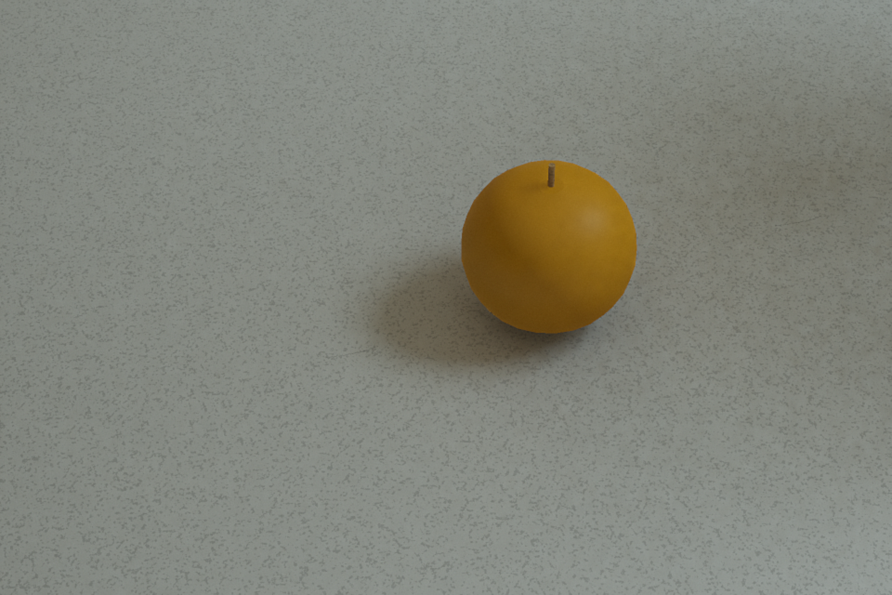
range to the spot at (724, 422) ... 0.624 m
true distance the spot at (550, 81) to the spot at (617, 183) ... 0.080 m
further back: the spot at (602, 282) or the spot at (550, 81) ... the spot at (550, 81)
the spot at (17, 246) distance from viewpoint ... 0.700 m
farther-by the spot at (306, 46) vs the spot at (503, 260) ... 0.181 m
the spot at (617, 183) depth from viewpoint ... 0.724 m
the spot at (17, 246) to the spot at (724, 422) straight line ... 0.309 m
